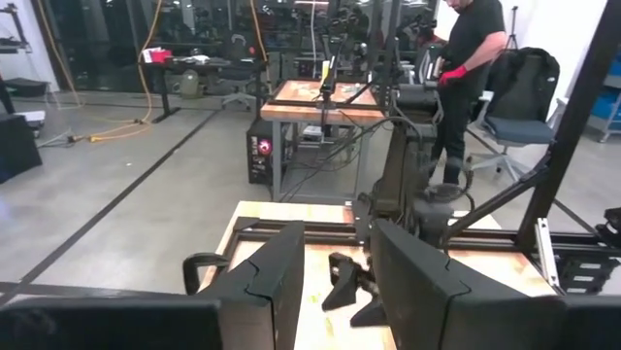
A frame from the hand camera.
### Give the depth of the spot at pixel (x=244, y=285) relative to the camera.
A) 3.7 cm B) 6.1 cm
B

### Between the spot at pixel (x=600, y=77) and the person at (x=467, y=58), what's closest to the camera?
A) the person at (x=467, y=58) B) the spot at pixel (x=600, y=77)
B

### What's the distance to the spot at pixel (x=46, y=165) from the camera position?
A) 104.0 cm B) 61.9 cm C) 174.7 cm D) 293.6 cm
D

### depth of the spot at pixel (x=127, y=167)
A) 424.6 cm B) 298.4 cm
B

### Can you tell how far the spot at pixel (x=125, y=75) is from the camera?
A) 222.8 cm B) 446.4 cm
B

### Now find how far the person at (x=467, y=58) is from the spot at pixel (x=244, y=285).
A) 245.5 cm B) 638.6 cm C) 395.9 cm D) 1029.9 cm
A

